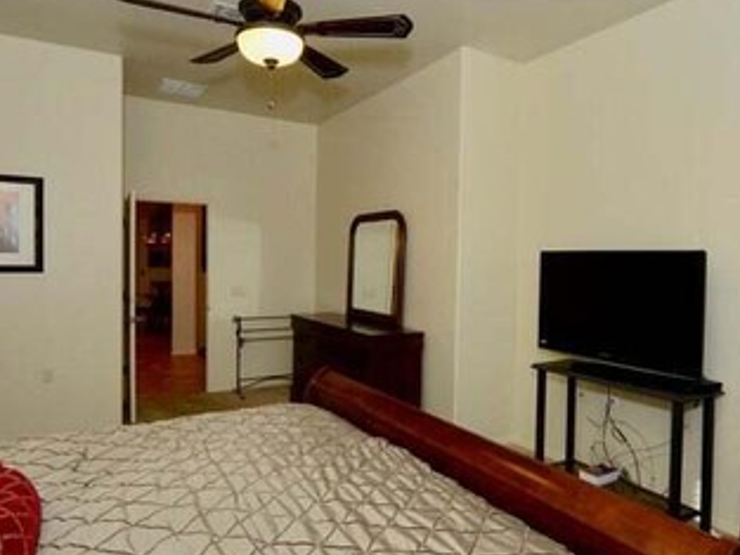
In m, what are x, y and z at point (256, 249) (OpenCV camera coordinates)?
(-1.19, -0.31, 6.03)

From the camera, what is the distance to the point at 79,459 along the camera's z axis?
2096mm

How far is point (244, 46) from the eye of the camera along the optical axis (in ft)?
7.78

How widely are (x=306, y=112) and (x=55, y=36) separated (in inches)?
90.8

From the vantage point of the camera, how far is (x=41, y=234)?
4.17 meters

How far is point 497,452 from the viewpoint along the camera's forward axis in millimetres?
1805

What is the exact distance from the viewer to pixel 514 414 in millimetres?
4204

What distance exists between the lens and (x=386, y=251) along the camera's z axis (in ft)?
15.7

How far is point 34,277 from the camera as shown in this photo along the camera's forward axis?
164 inches

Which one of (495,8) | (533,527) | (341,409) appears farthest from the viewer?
(495,8)

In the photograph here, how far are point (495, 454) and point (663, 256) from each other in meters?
1.80

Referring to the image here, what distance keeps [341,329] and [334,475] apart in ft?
8.70

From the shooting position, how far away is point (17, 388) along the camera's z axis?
4145 millimetres

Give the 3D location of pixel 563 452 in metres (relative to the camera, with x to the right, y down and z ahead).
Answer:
(1.38, 1.23, 3.84)

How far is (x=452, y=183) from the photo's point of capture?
403cm

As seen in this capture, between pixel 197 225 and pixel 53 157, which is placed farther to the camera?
pixel 197 225

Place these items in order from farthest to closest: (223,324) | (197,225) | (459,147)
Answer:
(197,225)
(223,324)
(459,147)

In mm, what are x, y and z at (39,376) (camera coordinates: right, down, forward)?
(-2403, 724, 4202)

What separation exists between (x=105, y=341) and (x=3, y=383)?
0.70 m

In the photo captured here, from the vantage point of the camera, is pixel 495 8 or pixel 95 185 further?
pixel 95 185

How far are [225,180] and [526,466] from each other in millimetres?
4853

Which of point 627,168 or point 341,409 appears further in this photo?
point 627,168

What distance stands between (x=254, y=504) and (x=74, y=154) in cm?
352
